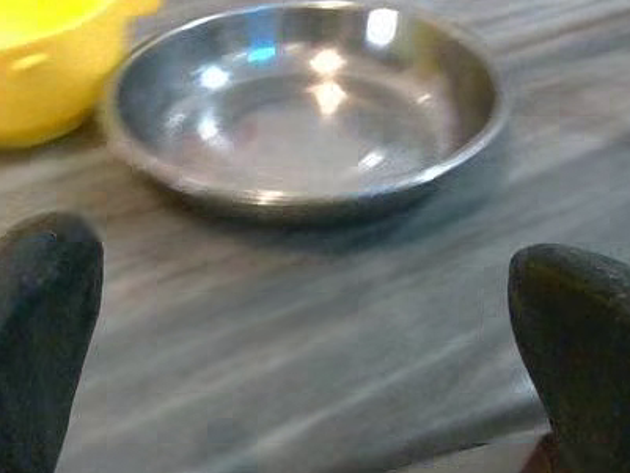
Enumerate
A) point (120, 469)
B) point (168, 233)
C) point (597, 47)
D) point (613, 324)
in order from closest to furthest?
point (613, 324), point (120, 469), point (168, 233), point (597, 47)

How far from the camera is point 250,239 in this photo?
0.220 m

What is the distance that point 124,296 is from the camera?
20.0 centimetres

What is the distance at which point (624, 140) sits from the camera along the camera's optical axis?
265 millimetres

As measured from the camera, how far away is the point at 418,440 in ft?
0.553

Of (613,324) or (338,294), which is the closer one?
(613,324)

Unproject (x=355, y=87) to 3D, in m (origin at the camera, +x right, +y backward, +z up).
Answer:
(0.018, -0.285, 0.066)

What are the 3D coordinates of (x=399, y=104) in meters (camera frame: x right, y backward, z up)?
(0.036, -0.275, 0.056)

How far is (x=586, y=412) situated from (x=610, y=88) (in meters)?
0.248

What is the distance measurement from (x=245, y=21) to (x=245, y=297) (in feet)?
0.485

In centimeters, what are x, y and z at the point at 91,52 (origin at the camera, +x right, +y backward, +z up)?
(-8.7, -24.2, 7.2)

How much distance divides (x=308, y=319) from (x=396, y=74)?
14.0 cm

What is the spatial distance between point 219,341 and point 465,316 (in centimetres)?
7.3

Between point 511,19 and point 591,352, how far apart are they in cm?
30.8

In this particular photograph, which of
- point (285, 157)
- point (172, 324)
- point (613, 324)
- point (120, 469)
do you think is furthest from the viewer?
point (285, 157)

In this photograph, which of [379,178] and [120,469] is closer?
[120,469]

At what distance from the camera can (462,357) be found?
185 millimetres

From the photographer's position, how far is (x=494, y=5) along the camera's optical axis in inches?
14.50

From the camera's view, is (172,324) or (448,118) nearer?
(172,324)

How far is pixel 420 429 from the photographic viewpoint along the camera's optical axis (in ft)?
0.555

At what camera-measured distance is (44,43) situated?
22.8 centimetres

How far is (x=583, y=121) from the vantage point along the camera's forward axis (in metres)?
0.274

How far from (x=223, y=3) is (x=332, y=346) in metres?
0.263
